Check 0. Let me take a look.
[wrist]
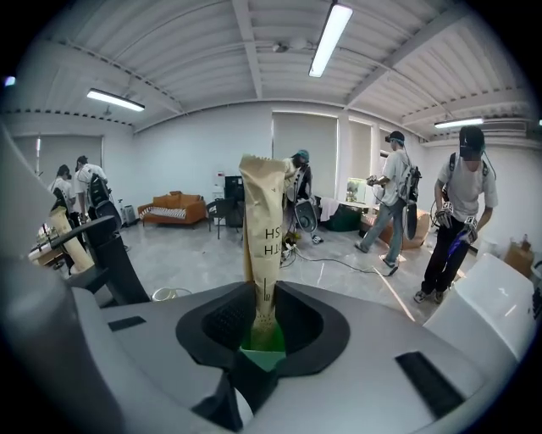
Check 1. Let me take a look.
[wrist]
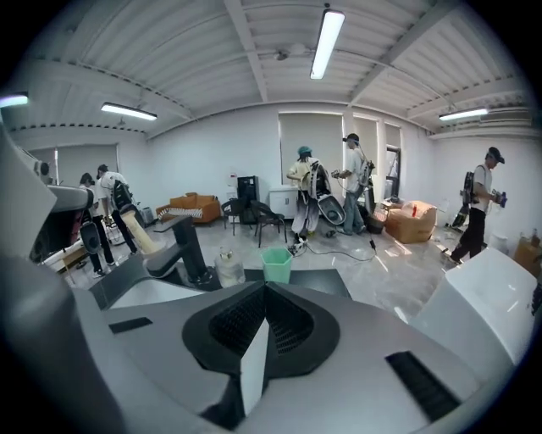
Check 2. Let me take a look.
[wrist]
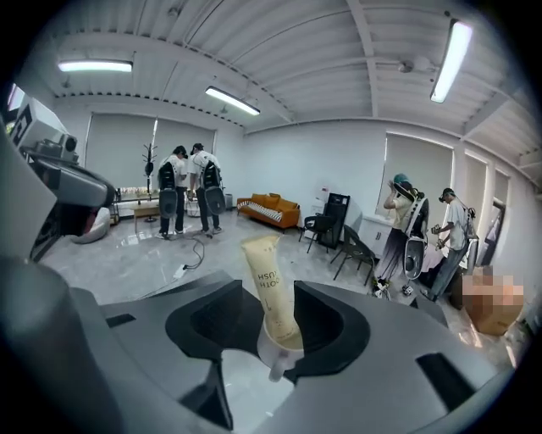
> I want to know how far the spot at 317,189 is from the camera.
~2.51 m.
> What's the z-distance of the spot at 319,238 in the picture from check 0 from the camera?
~2.01 m.
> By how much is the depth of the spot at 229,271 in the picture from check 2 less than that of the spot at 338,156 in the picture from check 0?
1.10 m.
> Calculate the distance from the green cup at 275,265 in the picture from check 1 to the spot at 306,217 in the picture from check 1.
~1.85 m.
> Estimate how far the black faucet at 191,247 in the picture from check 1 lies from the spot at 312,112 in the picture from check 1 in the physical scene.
~3.44 m.
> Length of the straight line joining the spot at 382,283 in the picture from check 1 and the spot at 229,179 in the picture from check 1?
~3.11 m.
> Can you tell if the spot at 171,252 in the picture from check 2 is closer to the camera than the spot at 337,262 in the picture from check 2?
Yes.
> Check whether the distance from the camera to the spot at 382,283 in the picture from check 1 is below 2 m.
Yes.
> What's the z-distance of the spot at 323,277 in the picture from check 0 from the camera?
~1.27 m.
